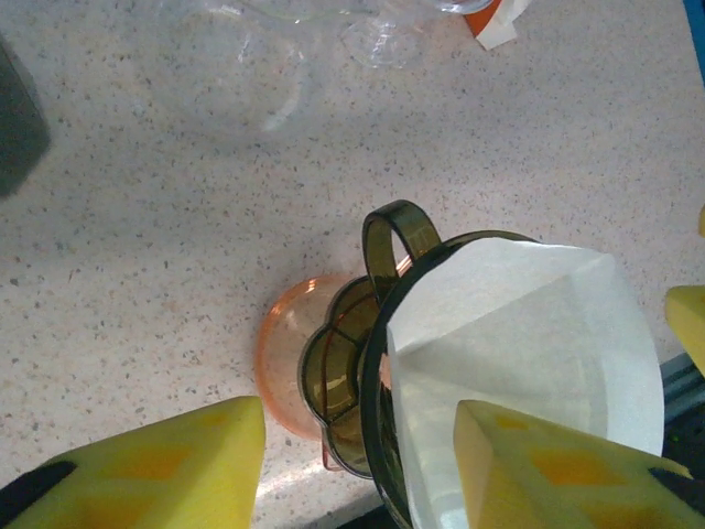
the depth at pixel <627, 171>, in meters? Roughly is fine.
0.45
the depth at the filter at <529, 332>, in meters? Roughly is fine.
0.16
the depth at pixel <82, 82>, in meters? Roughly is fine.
0.24
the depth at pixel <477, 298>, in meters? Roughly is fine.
0.16
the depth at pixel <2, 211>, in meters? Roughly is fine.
0.22
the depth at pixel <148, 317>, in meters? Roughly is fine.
0.24
